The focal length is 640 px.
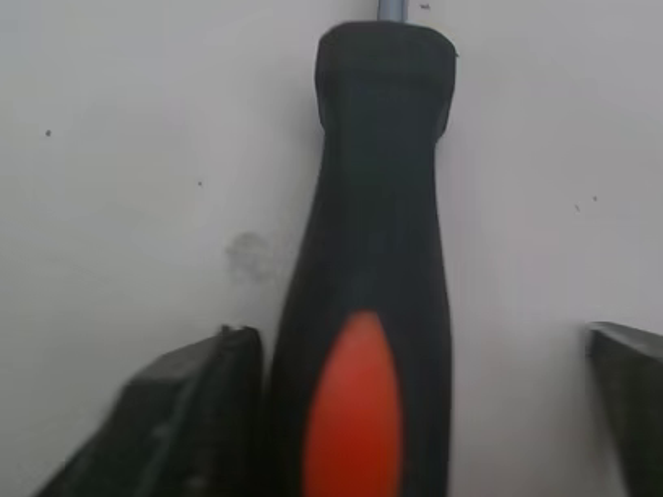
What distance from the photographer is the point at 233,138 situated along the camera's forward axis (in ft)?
0.375

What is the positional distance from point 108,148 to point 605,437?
0.314ft

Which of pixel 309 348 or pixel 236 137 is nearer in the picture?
pixel 309 348

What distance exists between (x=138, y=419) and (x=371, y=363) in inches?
1.06

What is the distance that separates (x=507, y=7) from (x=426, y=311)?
69 millimetres

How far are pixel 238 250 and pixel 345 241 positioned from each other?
0.029 meters

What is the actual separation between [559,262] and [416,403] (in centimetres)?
4.3

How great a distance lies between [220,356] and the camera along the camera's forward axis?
0.276 ft

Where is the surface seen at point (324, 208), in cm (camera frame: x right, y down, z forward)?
(-0.1, -0.5, 8.9)

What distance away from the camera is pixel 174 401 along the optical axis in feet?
0.228

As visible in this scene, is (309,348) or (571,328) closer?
(309,348)

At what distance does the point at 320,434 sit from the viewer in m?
0.074

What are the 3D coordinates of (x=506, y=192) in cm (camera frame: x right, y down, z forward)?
(3.0, -1.0, 11.0)

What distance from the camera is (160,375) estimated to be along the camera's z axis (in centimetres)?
7.5

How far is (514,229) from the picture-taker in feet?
0.352

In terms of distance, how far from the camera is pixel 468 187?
0.362 ft

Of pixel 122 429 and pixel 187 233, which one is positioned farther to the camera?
pixel 187 233

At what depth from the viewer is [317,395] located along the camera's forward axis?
0.249ft

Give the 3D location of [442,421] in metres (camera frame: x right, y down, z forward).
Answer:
(0.014, 0.021, 0.078)

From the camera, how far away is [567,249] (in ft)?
0.347

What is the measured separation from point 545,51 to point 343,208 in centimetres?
5.8
